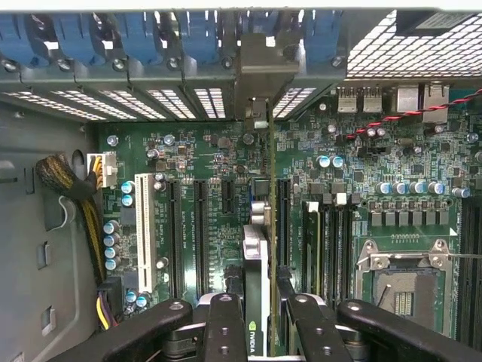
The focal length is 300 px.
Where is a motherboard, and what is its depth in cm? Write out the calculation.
Position in the image: (369, 204)
Edge pixels: (102, 197), (461, 219)
Apparent size = √((461 - 102)² + (219 - 197)²) = 360 px
Actual size ≈ 27.6 cm
Distance = focal length · actual size / apparent size = 300 · 27.6 / 360 = 23.0 cm
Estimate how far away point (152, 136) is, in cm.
22.0
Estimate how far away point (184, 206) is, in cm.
22.4
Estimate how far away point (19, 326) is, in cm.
14.7
